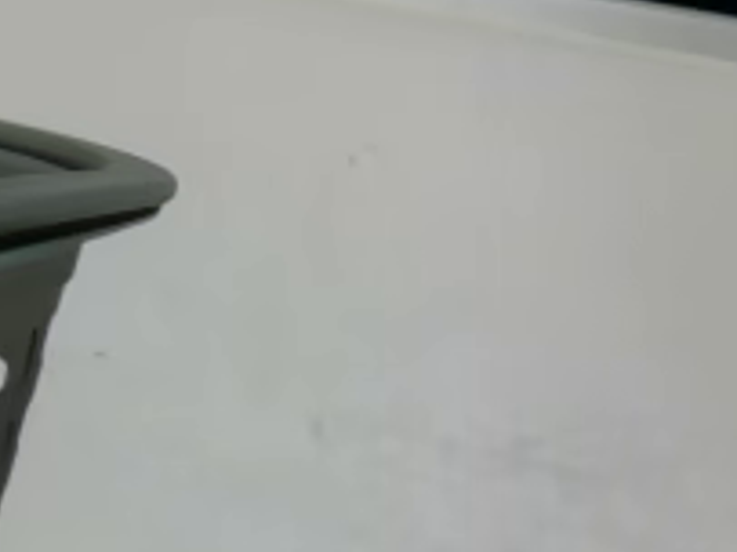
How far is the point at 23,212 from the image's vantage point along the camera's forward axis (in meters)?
0.181

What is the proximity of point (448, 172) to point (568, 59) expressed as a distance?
0.075m

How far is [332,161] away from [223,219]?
6.2cm

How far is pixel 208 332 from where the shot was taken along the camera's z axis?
2.033 ft

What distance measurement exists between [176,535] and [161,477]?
3.4 cm

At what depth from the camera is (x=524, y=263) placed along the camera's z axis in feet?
2.010

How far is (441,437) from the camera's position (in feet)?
2.056

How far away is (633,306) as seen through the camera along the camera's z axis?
615mm

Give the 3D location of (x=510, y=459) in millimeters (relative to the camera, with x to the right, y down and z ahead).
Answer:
(69, 95, 627)

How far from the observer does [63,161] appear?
0.300 meters

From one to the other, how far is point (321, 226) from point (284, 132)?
2.00 inches

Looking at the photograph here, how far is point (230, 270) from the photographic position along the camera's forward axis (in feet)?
2.016

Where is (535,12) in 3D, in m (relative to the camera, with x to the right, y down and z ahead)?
(0.076, -0.126, 0.608)

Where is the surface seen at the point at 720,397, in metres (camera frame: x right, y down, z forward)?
(0.167, 0.061, 0.622)

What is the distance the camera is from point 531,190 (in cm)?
60.7

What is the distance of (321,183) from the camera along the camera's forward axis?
1.993 feet

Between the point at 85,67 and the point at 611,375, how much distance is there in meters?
0.307
